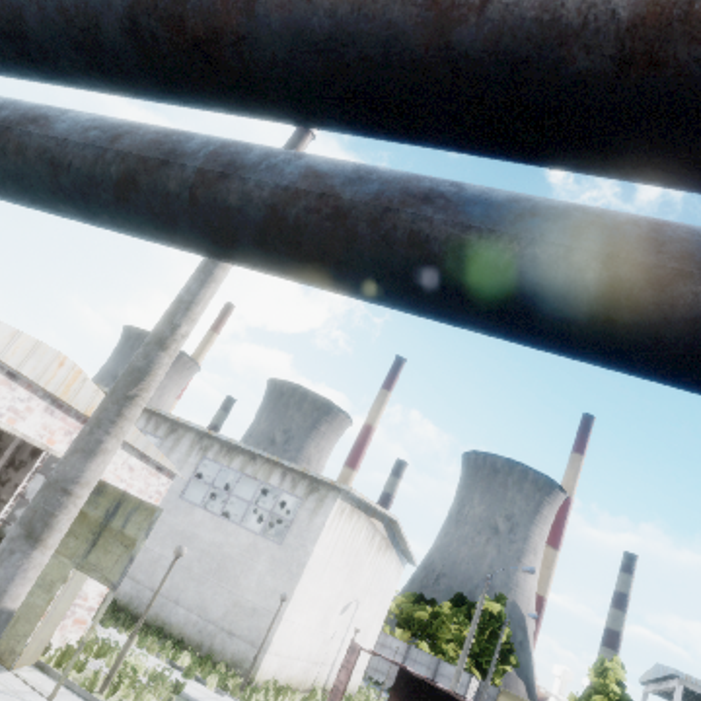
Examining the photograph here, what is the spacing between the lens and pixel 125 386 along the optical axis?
655cm

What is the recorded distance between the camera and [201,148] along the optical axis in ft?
9.21

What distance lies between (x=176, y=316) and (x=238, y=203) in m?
4.44

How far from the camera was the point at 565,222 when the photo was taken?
2130 millimetres

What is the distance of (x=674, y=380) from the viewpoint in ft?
6.85

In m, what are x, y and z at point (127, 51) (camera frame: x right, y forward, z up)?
(-0.67, 1.85, 0.91)

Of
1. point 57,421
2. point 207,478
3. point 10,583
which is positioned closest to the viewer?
point 10,583

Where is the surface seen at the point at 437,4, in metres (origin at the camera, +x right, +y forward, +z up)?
(0.20, 1.34, 0.80)

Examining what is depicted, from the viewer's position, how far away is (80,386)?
14620 millimetres

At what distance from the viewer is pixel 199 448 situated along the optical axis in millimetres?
30705

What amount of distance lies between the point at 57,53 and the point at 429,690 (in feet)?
69.5

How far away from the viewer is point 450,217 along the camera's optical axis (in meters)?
2.27

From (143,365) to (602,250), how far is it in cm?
550

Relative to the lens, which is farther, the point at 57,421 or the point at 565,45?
the point at 57,421

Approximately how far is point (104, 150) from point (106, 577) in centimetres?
1311

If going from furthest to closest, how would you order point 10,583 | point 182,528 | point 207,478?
point 207,478
point 182,528
point 10,583

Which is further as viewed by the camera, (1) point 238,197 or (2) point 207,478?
(2) point 207,478

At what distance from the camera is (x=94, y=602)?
58.3 ft

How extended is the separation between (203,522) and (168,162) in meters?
27.9

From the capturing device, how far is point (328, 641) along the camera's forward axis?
105ft

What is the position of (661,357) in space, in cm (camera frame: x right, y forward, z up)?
(104, 202, -2)

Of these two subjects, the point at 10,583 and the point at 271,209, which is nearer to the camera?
the point at 271,209

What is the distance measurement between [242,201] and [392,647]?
58.7m
